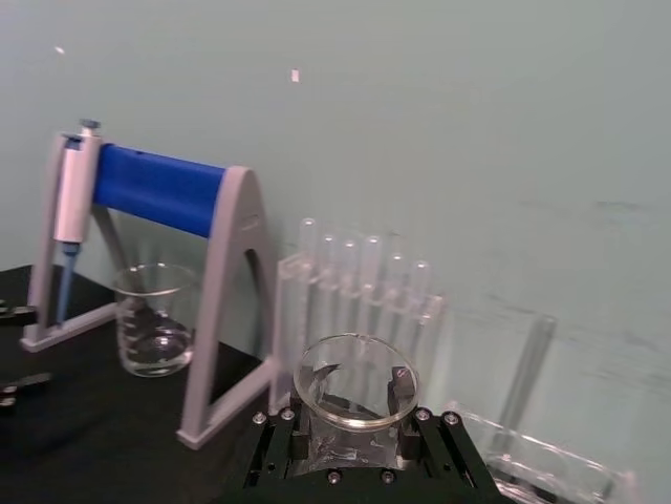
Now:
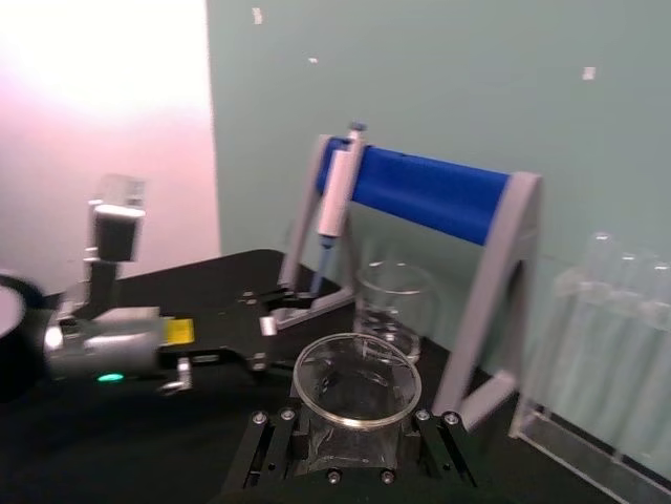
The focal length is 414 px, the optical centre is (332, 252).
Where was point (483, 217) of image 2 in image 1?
[207, 211]
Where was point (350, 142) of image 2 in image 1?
[82, 140]
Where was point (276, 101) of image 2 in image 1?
[27, 96]
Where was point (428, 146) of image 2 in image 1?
[181, 144]
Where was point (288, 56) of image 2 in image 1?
[32, 44]
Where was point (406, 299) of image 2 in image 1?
[160, 300]
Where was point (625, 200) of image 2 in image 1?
[335, 188]
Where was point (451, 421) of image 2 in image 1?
on the gripper
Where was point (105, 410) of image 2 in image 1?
out of view
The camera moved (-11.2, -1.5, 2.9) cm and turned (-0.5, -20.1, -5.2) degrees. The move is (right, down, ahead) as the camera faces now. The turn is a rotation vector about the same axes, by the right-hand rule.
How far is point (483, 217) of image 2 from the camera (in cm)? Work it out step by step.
Match in image 1: (207, 211)
Lens distortion: small
Corrected for the turn = (207, 211) rotated by (0.5, 20.1, 5.2) degrees = (360, 205)
Parallax in x = 360 − 483 = -123 px
Pixels from centre = 360 − 332 = 28 px
Depth = (focal length × move right − pixels from centre × move ahead) / parallax = (414 × (-11.2) − 28 × 2.9) / (-123) = (-4636.8 − 81.2) / (-123) = -4718 / (-123) = 38.4 cm
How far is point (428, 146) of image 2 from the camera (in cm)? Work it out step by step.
Match in image 1: (181, 144)
Lens distortion: small
Corrected for the turn = (181, 144) rotated by (0.5, 20.1, 5.2) degrees = (342, 140)
Parallax in x = 342 − 428 = -86 px
Pixels from centre = 342 − 332 = 10 px
Depth = (focal length × move right − pixels from centre × move ahead) / parallax = (414 × (-11.2) − 10 × 2.9) / (-86) = (-4636.8 − 29) / (-86) = -4665.8 / (-86) = 54.3 cm
